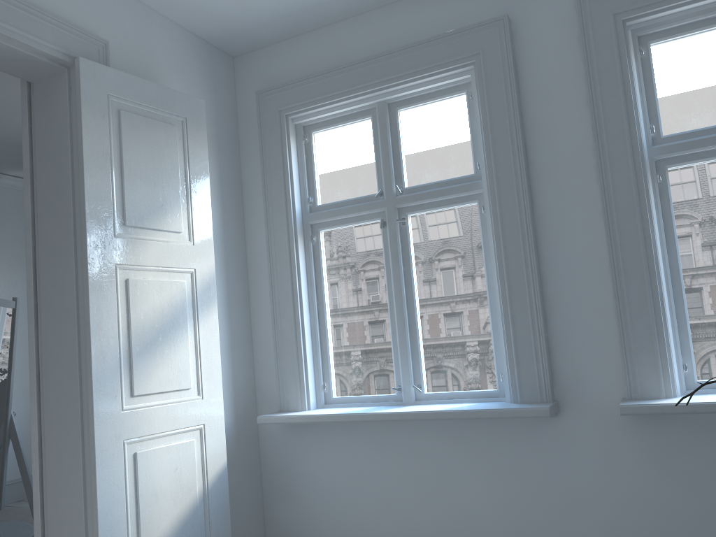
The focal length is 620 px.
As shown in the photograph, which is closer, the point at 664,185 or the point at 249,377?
the point at 664,185

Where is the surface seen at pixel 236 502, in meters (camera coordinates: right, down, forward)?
(-0.63, 1.15, 3.20)

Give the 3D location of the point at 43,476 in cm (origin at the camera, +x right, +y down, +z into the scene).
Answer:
(-129, 80, 254)

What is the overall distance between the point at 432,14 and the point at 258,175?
1.27m

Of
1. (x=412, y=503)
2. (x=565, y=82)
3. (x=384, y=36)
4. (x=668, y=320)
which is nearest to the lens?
(x=668, y=320)

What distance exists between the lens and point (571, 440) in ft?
8.88

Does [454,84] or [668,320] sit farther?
[454,84]

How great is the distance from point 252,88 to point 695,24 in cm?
226

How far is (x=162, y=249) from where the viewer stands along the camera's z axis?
2772mm

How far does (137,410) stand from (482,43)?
7.41 feet

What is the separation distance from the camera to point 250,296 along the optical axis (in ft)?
11.5

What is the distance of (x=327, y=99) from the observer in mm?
3286

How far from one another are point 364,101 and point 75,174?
1.48 metres

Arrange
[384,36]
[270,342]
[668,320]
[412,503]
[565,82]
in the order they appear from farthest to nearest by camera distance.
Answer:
[270,342]
[384,36]
[412,503]
[565,82]
[668,320]

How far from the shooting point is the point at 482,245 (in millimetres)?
2995

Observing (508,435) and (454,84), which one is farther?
(454,84)

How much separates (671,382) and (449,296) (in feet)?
3.44

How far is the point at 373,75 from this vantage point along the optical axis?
10.4 feet

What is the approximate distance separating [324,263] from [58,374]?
1441 mm

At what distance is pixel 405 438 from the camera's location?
3.05 m

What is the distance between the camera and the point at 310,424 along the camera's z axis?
3291mm

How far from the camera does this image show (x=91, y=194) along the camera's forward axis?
8.27 feet

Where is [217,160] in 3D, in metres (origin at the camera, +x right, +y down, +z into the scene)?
(-0.77, -0.66, 3.40)
